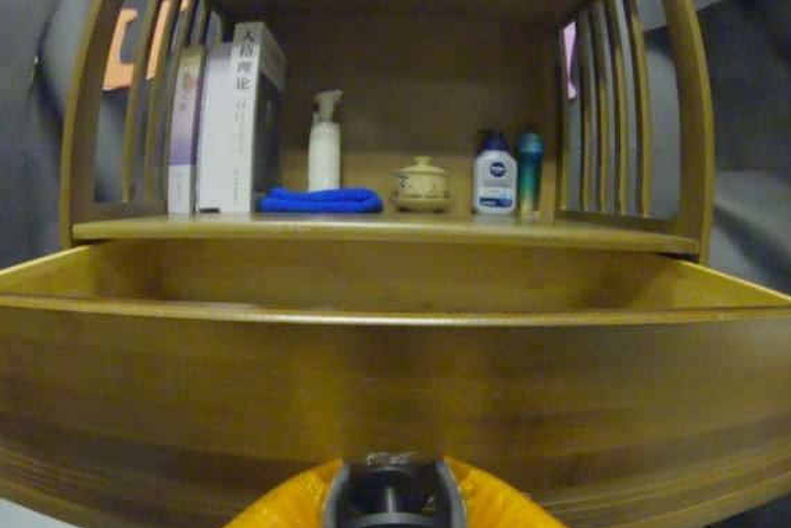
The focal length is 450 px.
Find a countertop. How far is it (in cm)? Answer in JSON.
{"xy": [389, 228], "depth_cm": 31.2}
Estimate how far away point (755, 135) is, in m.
0.71
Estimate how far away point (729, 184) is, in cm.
79.2
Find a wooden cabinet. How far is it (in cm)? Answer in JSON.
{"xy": [389, 56], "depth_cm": 59.5}
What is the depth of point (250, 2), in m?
0.50
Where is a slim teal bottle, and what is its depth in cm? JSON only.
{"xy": [529, 170], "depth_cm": 62.6}
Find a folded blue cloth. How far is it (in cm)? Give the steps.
Pixel: (319, 200)
Opposite edges: (264, 200), (379, 200)
Size in the image = 379 - 264 = 115 px
Actual size ≈ 13.4 cm
Depth = focal length × actual size / size in the image = 450 × 13.4 / 115 = 52.4 cm
